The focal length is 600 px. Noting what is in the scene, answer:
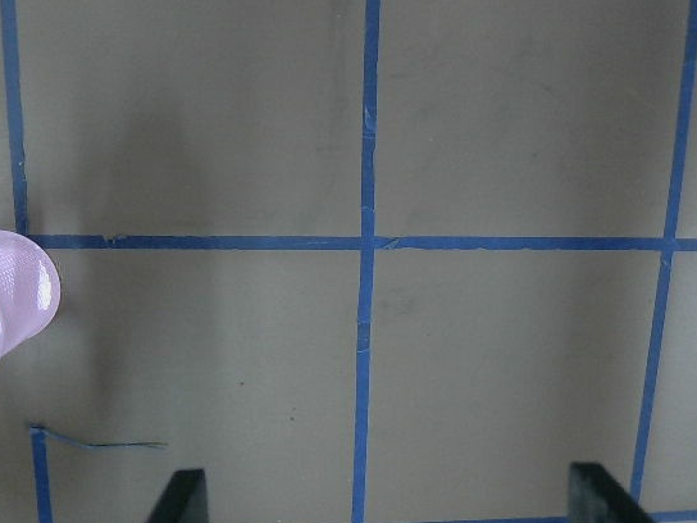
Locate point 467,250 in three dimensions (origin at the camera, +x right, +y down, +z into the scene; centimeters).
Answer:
(9.0, -0.8, 45.4)

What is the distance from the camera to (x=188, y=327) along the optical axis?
1.456 ft

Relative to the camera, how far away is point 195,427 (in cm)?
46.0

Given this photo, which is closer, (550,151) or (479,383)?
(550,151)

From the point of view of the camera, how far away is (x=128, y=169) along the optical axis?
41.8 centimetres

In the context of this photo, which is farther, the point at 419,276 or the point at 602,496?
the point at 419,276

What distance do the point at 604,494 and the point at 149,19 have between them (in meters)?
0.40

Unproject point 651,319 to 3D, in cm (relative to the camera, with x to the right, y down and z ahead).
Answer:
(24.3, 4.7, 48.1)

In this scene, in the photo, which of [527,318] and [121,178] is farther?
[527,318]

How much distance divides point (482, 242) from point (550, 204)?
0.06 metres

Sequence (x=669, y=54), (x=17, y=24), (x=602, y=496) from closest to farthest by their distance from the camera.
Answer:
(x=602, y=496)
(x=17, y=24)
(x=669, y=54)

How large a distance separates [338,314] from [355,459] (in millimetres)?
122

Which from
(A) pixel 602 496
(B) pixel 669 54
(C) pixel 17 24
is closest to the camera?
(A) pixel 602 496

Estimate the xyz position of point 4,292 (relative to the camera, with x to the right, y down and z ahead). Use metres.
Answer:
(-0.202, 0.018, 0.346)

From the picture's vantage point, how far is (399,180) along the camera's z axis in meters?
0.44

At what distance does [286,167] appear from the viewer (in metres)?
0.43

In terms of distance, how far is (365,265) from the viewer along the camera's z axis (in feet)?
1.47

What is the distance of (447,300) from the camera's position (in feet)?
1.51

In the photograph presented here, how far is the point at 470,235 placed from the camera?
45.2 cm

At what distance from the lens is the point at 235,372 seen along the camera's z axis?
1.491ft

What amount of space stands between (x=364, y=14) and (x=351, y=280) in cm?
18.9

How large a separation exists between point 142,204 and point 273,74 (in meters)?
0.13
